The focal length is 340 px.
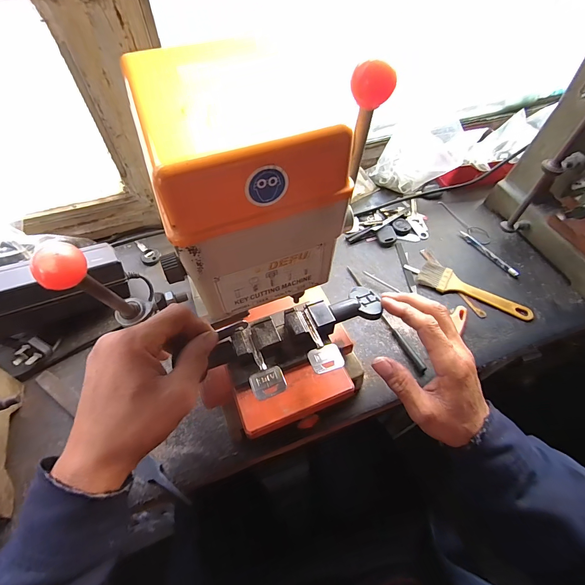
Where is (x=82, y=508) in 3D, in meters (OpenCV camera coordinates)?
(-0.129, 0.132, 0.205)

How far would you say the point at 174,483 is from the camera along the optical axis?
325 millimetres

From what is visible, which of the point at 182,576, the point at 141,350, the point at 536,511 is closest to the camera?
the point at 141,350

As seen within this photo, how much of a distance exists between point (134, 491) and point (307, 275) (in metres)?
0.268

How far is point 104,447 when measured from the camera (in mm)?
215

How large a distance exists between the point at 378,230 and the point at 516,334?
22.9 centimetres

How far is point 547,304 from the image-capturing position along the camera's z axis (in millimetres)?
430

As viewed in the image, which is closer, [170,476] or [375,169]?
[170,476]

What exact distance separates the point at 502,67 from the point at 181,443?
2.512ft

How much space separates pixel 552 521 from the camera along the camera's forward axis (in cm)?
26.8

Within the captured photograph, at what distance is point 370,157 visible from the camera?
586mm

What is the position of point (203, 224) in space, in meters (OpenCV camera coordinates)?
(-0.048, -0.037, 0.179)

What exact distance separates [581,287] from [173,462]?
1.754 ft

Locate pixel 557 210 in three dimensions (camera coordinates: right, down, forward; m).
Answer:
(0.365, -0.113, 0.462)

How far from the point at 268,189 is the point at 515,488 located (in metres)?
0.314

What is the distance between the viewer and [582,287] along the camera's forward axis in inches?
17.01

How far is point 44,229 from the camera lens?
46.9cm

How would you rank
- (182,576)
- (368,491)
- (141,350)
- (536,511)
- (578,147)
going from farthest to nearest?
1. (368,491)
2. (182,576)
3. (578,147)
4. (536,511)
5. (141,350)

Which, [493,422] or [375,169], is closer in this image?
[493,422]

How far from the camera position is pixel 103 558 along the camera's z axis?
21.6 cm

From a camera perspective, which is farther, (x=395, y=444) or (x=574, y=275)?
(x=395, y=444)

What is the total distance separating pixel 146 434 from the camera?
0.225 m

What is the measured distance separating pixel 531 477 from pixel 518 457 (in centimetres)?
1.7
